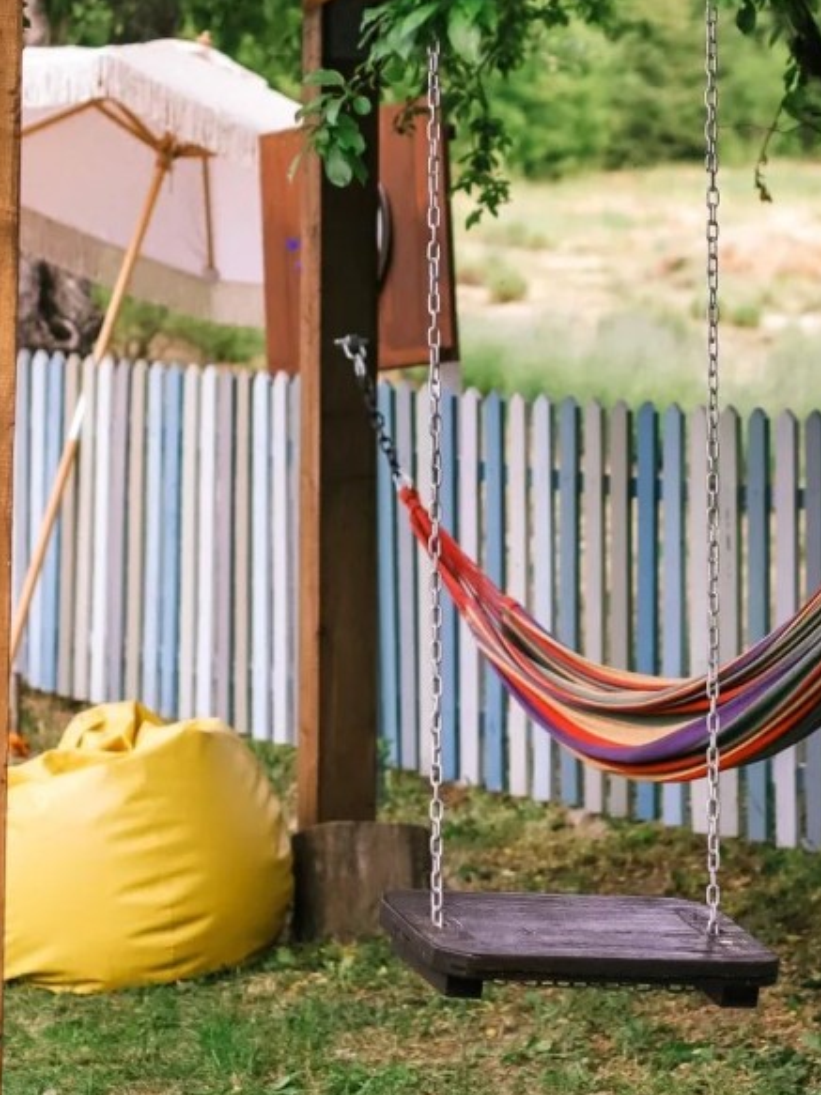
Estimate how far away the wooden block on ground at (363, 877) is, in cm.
584.0
